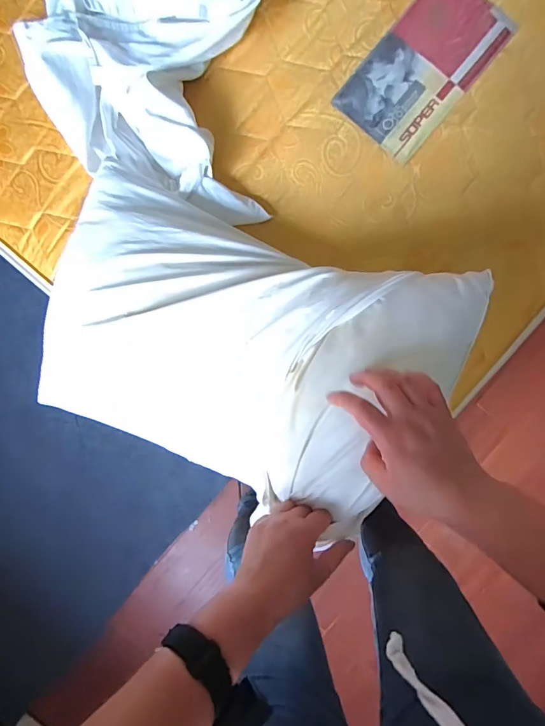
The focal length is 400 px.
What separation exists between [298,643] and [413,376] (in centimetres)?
39.8

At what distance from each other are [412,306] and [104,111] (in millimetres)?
595

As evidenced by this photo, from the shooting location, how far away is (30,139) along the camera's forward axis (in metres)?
0.70

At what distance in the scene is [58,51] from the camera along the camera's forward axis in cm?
63.3

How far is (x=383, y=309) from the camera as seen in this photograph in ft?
1.57

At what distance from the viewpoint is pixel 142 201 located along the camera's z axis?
2.033ft

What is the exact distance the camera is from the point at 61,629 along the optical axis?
54.68 inches

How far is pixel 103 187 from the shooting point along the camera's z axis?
62.5 centimetres

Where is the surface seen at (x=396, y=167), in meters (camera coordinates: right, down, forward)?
(0.213, -0.334, 0.690)

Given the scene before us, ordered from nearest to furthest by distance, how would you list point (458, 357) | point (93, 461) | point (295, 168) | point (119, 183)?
point (458, 357)
point (119, 183)
point (295, 168)
point (93, 461)

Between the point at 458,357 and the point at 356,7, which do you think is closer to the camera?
the point at 458,357

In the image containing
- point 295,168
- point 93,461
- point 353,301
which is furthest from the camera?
point 93,461

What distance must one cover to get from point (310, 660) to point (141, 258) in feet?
1.96

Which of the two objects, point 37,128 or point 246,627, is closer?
point 246,627

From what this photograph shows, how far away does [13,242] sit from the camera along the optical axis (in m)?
0.72

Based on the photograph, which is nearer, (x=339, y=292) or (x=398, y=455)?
(x=398, y=455)

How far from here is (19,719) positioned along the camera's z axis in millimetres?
1269

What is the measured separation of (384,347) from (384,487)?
0.511 feet

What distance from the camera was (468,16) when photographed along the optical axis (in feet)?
2.23

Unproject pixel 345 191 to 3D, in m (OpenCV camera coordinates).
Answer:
(0.125, -0.295, 0.693)

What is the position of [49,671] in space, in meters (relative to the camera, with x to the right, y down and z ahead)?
(-0.742, 1.027, 1.343)

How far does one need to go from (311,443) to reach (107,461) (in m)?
0.96

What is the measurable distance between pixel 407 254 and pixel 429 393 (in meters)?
0.39
